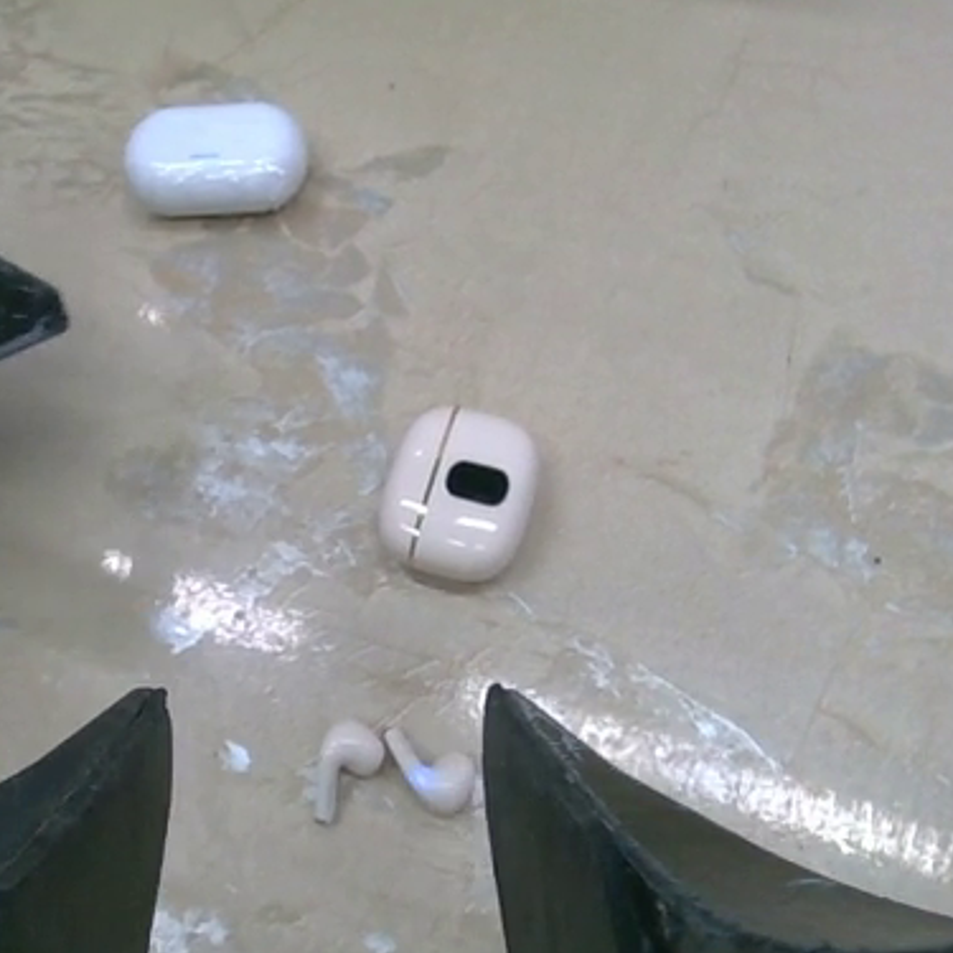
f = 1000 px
Is the white earbud near (x=446, y=781) at a distance of less than 0.063 meters from the tips of the gripper fingers? (yes/no)

no

Is the white charging case near (x=224, y=158) at a distance of less than 0.11 meters from the tips of the gripper fingers? (yes/no)

no

